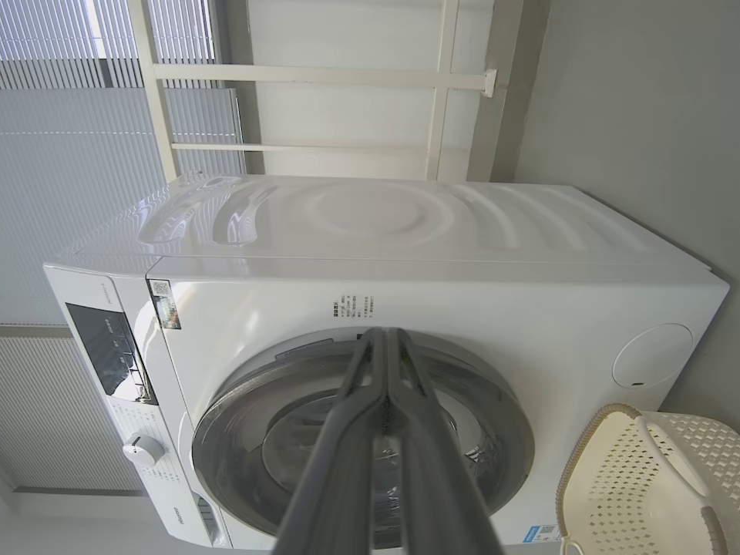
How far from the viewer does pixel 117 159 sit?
3.805 ft

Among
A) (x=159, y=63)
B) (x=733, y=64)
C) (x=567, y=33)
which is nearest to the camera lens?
(x=733, y=64)

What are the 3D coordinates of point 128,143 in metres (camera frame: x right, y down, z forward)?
(-0.736, -0.409, 1.141)

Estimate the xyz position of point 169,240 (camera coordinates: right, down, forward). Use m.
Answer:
(-0.247, -0.045, 0.467)

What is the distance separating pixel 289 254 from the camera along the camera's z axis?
44.2 cm

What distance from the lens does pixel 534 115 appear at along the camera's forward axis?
37.08 inches

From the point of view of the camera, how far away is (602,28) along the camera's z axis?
0.675 metres

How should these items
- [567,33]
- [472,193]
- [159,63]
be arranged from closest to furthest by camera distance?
[472,193] < [567,33] < [159,63]

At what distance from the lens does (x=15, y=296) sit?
1.384 metres

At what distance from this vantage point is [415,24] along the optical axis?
99.7cm

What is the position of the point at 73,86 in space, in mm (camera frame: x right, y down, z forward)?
(-861, -556, 1070)

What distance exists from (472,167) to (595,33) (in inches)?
19.06

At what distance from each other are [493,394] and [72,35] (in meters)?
1.389

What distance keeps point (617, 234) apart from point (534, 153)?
0.494 meters

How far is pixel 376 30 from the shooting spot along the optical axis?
1.005 meters

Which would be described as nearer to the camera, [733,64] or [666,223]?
[733,64]

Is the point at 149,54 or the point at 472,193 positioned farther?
the point at 149,54

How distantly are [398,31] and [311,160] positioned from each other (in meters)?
0.428

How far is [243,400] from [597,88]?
808 millimetres

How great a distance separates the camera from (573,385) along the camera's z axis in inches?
18.48

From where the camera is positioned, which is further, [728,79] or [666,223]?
[666,223]

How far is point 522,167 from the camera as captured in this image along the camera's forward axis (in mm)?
1008

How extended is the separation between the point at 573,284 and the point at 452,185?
14.34 inches
